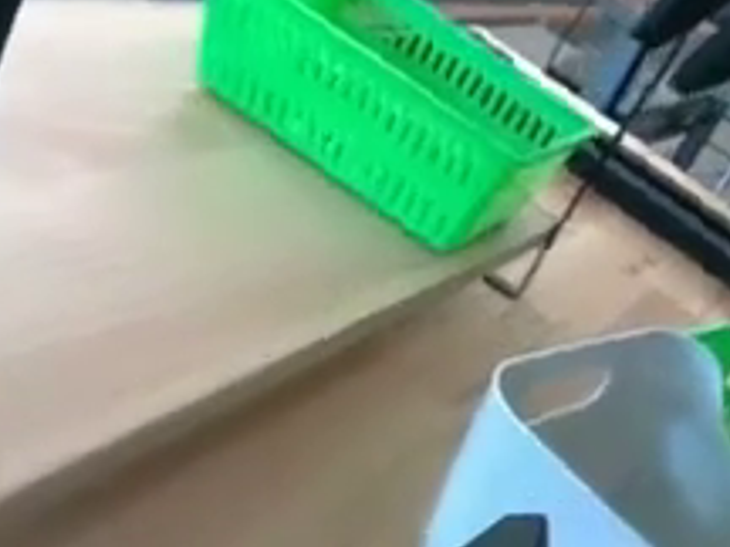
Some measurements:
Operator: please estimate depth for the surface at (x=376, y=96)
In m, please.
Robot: 0.442 m
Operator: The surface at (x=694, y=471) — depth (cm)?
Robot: 41.1 cm
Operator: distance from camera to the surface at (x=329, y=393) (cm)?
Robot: 42.0 cm
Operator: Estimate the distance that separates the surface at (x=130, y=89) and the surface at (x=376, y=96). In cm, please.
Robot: 9.0 cm
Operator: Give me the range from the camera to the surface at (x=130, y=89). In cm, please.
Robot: 45.2 cm
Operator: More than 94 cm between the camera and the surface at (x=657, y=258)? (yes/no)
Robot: no
